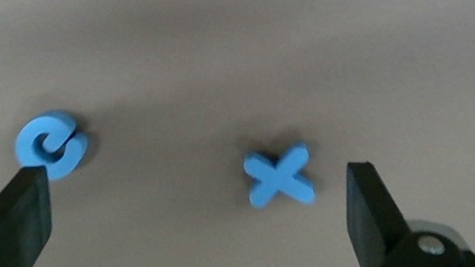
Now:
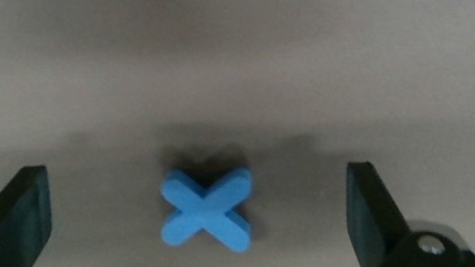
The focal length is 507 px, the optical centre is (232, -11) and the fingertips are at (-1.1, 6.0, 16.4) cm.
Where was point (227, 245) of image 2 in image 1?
[299, 200]
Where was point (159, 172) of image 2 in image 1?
[240, 155]
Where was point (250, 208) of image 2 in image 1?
[310, 169]
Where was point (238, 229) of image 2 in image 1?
[304, 187]
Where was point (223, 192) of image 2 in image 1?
[289, 161]
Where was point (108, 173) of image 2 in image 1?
[202, 162]
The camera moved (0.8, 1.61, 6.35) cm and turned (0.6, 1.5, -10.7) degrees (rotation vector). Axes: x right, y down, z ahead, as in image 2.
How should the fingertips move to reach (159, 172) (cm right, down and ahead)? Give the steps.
In image 1: (240, 155)
Lens distortion: small
Corrected for the turn = (240, 155) rotated by (-0.6, -1.5, 10.7) degrees = (195, 158)
Parallax in x = 195 − 159 = 36 px
Pixels from centre = 195 − 232 = -37 px
Depth = (focal length × move right − pixels from centre × move ahead) / parallax = (507 × 0.8 − (-37) × 6.35) / 36 = (405.6 − (-234.95)) / 36 = 640.55 / 36 = 17.8 cm
Right of the camera = (x − centre x) × depth / focal length = (159 − 232) × 17.8 / 507 = -2.6 cm
Down from the camera = (y − centre y) × depth / focal length = (172 − (-11)) × 17.8 / 507 = 6.4 cm
Offset = (right, down, depth) − fingertips = (-2.6, 6.4, 17.8) − (-1.1, 6.0, 16.4) = (-1.5, 0.4, 1.4) cm
Between the fingers? maybe
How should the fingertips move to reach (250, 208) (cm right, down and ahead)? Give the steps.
In image 1: (310, 169)
Lens distortion: small
Corrected for the turn = (310, 169) rotated by (-0.6, -1.5, 10.7) degrees = (262, 185)
Parallax in y = 185 − 208 = -23 px
Pixels from centre = 185 − (-11) = 196 px
Depth = (focal length × move down − pixels from centre × move ahead) / parallax = (507 × 1.61 − 196 × 6.35) / (-23) = (816.27 − 1244.6) / (-23) = -428.33 / (-23) = 18.6 cm
Right of the camera = (x − centre x) × depth / focal length = (250 − 232) × 18.6 / 507 = 0.7 cm
Down from the camera = (y − centre y) × depth / focal length = (208 − (-11)) × 18.6 / 507 = 8.0 cm
Offset = (right, down, depth) − fingertips = (0.7, 8.0, 18.6) − (-1.1, 6.0, 16.4) = (1.8, 2.0, 2.2) cm
Between the fingers? no
